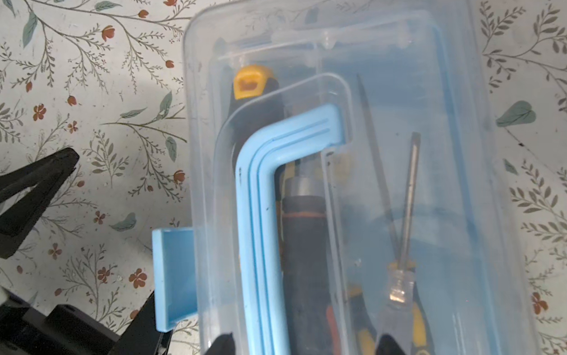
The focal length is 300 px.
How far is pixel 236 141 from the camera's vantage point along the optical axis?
0.488ft

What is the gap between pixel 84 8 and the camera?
1.108 ft

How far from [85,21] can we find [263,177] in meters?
0.316

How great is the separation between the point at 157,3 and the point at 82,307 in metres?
0.285

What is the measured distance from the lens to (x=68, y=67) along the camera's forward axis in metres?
0.333

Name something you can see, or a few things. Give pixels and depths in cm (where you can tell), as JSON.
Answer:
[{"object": "black-orange handle", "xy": [305, 271]}, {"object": "blue side latch", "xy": [174, 271], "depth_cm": 16.4}, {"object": "blue C-shaped handle", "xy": [258, 221], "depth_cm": 13.9}, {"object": "tool kit", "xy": [449, 125]}]

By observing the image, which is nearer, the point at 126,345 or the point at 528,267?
the point at 126,345

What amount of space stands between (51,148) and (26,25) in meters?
0.138

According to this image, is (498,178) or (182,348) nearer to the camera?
(498,178)

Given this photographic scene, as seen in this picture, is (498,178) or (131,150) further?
(131,150)

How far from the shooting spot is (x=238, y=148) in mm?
149

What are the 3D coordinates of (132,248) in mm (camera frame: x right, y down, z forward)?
(-138, 62, 291)

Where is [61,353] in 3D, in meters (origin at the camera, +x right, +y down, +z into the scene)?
(-0.117, 0.088, 0.170)

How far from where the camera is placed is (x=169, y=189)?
28.9 centimetres

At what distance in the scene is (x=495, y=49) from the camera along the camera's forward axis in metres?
0.237

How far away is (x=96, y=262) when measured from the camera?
298 millimetres

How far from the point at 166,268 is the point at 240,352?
0.055m

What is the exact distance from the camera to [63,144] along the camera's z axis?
0.322 meters
